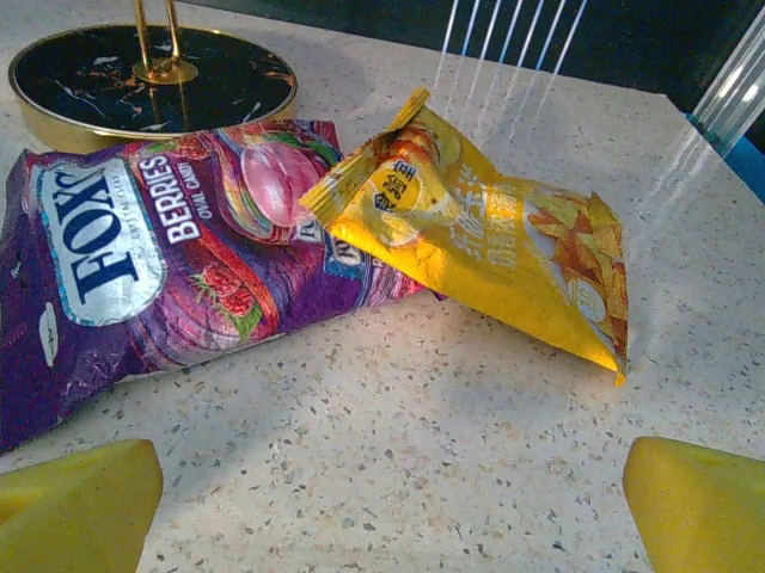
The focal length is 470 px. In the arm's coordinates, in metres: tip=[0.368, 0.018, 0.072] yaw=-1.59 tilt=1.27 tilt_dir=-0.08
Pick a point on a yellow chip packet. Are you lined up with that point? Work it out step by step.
Yellow chip packet: pixel (490, 245)
Spot straight below the gripper: (353, 557)
Gap right in the picture ~ 0.048 m
Gap up in the picture ~ 0.112 m
Picture right, in the arm's axes = (cos(yaw), sin(yaw)) = (cos(-1.59), sin(-1.59)) = (-0.019, -1.000)
Picture up, in the arm's axes = (-sin(yaw), cos(yaw)) = (1.000, -0.019)
Move = gap right * picture right + gap up * picture up = 0.048 * (-0.019, -1.000) + 0.112 * (1.000, -0.019) = (0.111, -0.050) m
Target = tip + move = (0.368, 0.018) + (0.111, -0.050) = (0.479, -0.032) m
Length of the move = sqrt(0.111**2 + (-0.050)**2) = 0.122 m
Lined up (within 0.02 m)? 0.122 >= 0.02, so no
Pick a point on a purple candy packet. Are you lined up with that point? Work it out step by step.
Purple candy packet: pixel (144, 263)
Spot straight below the gripper: (353, 557)
Gap right in the picture ~ -0.081 m
Gap up in the picture ~ 0.079 m
Picture right, in the arm's axes = (cos(yaw), sin(yaw)) = (cos(-1.59), sin(-1.59)) = (-0.019, -1.000)
Picture up, in the arm's axes = (-sin(yaw), cos(yaw)) = (1.000, -0.019)
Move = gap right * picture right + gap up * picture up = -0.081 * (-0.019, -1.000) + 0.079 * (1.000, -0.019) = (0.081, 0.079) m
Target = tip + move = (0.368, 0.018) + (0.081, 0.079) = (0.449, 0.097) m
Length of the move = sqrt(0.081**2 + 0.079**2) = 0.113 m
Lined up (within 0.02 m)? 0.113 >= 0.02, so no
